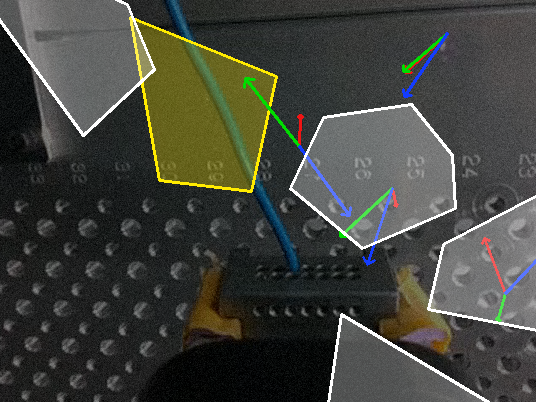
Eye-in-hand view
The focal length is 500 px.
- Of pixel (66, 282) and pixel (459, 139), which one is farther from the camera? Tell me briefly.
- Pixel (66, 282) sits farther back.
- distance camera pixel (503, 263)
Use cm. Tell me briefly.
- 19.4 centimeters from the camera.
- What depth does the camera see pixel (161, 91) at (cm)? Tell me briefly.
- 20.3 centimeters from the camera.
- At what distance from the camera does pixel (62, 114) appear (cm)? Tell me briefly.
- I'd say 21.5 centimeters.
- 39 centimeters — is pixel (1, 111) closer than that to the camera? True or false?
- True.
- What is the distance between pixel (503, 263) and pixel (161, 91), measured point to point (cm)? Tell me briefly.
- ~15.1 centimeters
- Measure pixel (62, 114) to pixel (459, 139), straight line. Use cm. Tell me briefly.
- My estimate is 15.9 centimeters.
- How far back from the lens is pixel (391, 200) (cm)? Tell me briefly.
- Pixel (391, 200) sits about 19.7 centimeters away.
